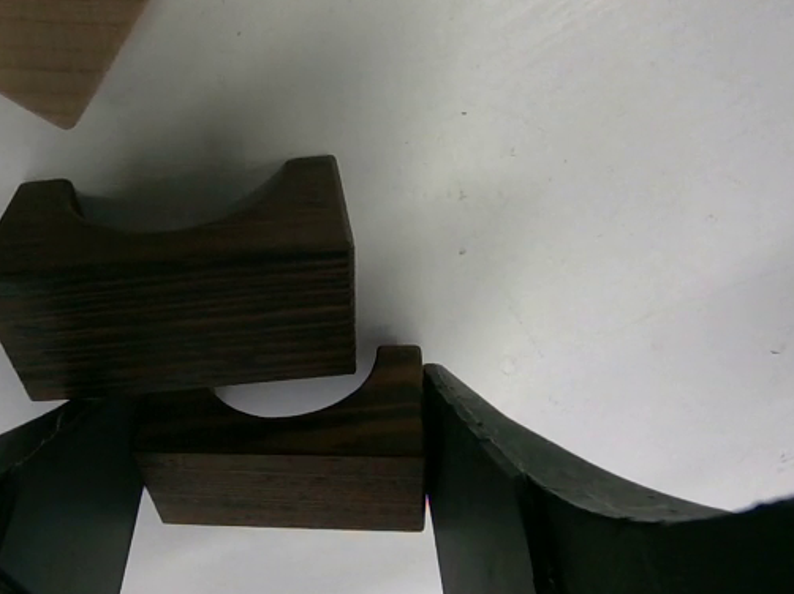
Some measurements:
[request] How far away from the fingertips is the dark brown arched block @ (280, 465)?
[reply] 3.2 centimeters in a straight line.
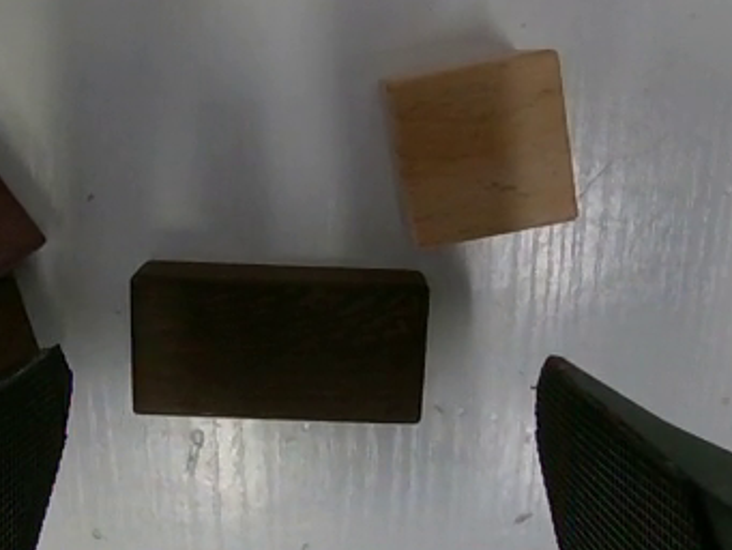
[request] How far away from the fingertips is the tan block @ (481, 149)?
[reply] 5.0 centimeters in a straight line.
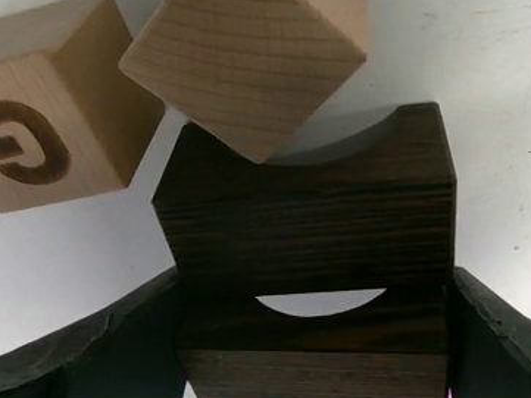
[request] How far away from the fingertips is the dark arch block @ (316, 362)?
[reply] 3.3 centimeters in a straight line.
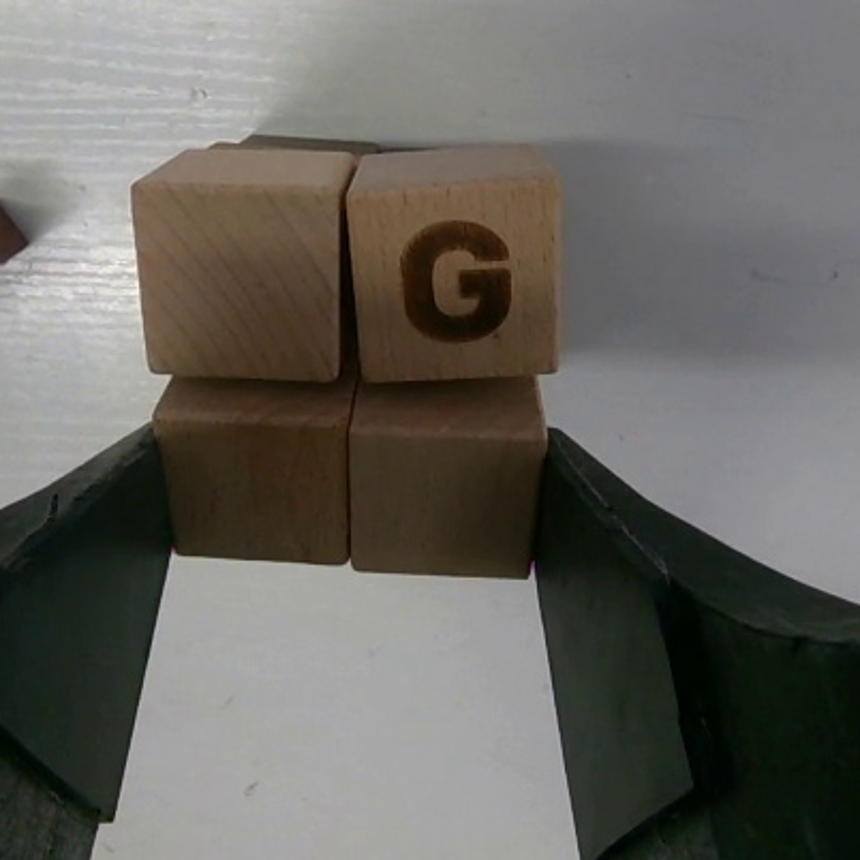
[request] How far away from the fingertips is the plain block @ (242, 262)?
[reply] 4.3 centimeters in a straight line.
